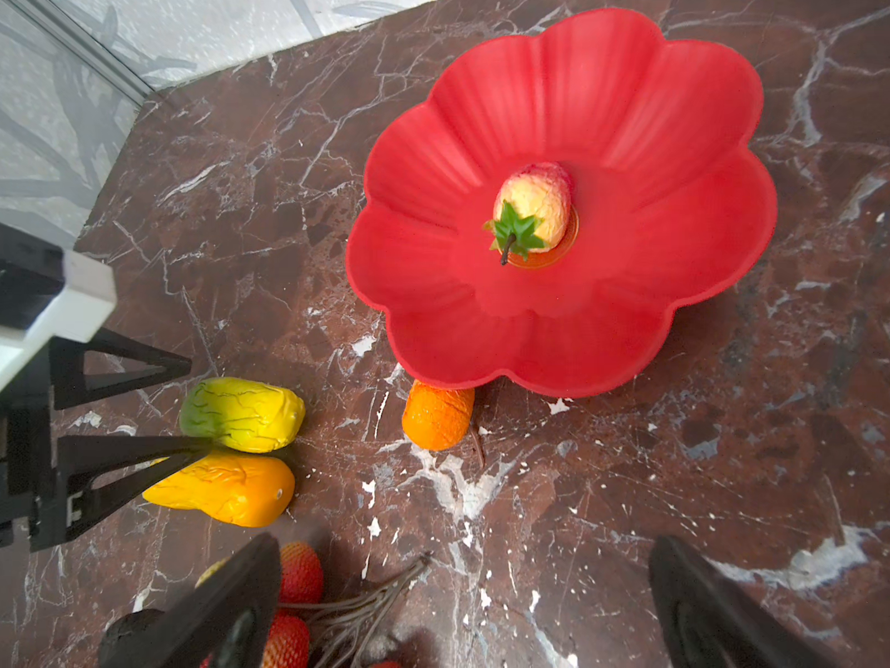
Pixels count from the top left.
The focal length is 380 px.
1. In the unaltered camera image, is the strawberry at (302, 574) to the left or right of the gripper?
Left.
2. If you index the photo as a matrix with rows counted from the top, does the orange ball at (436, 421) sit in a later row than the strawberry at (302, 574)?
No.
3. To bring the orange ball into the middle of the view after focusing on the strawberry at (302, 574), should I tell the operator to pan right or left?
Right.
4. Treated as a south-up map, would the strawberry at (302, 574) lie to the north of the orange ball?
Yes.
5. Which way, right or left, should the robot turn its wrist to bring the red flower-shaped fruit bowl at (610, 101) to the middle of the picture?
Right.
